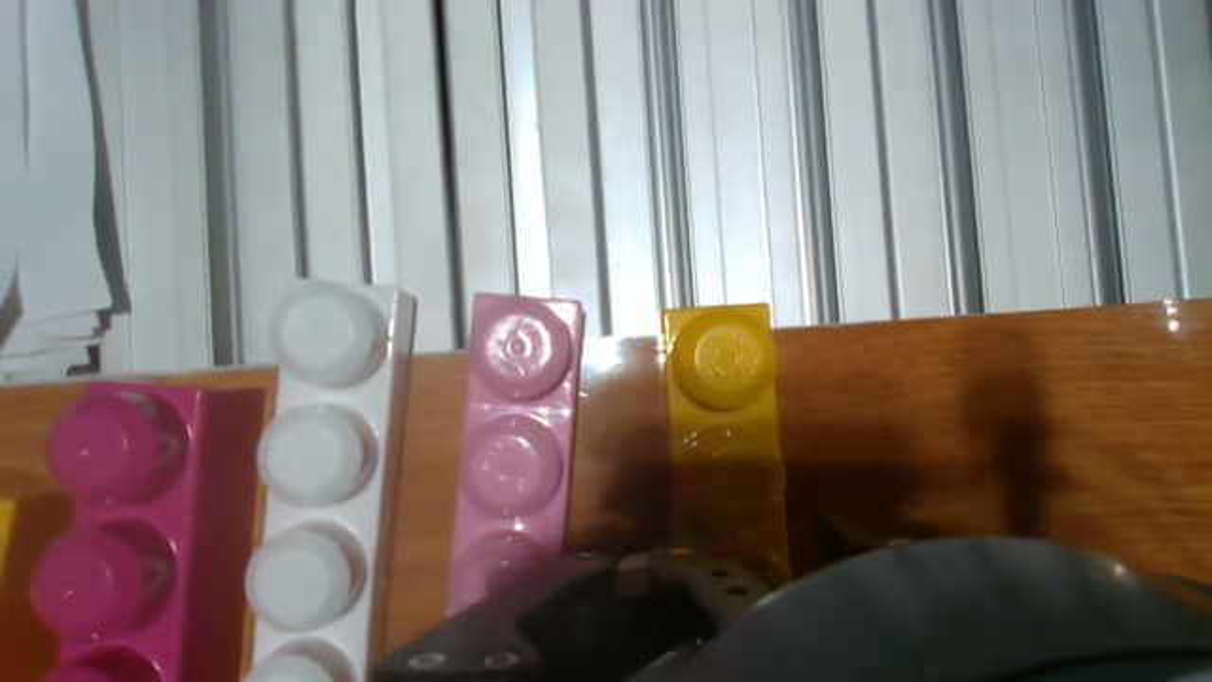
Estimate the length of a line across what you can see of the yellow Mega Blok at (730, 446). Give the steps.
Physical size ≈ 2.9 cm
Edges: (673, 450), (777, 444)
Size in pixels = √((777 − 673)² + (450 − 444)²) = 104 px
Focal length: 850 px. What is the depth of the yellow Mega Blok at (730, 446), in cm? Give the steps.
Depth = focal length × physical size ÷ size in pixels = 850 × 2.9 ÷ 104 = 23.7 cm
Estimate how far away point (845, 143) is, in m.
0.270
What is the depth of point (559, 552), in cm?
23.8
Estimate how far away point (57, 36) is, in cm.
25.8
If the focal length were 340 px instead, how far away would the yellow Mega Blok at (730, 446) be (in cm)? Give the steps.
Depth = focal length × physical size ÷ size in pixels = 340 × 2.9 ÷ 104 = 9.5 cm
